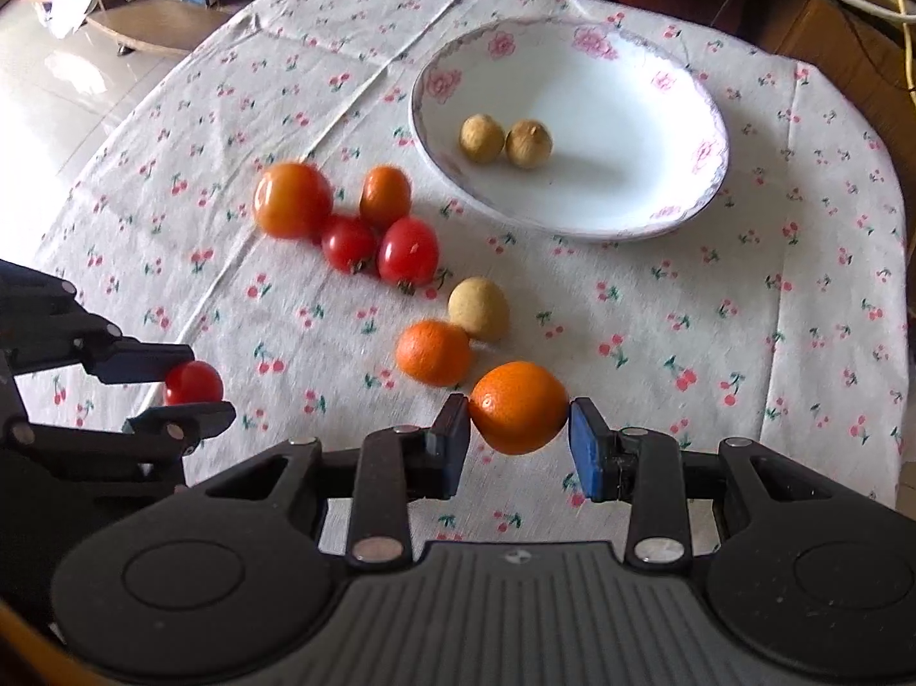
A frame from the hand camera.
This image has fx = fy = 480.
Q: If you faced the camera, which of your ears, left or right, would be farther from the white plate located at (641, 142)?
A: right
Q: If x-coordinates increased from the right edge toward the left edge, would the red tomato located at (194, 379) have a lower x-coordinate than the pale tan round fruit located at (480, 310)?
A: no
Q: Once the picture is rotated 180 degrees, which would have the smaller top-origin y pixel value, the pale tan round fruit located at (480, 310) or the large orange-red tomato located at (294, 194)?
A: the pale tan round fruit
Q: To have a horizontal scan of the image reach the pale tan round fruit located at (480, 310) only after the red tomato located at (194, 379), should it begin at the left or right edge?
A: left
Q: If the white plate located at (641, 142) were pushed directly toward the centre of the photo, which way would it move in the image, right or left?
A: left
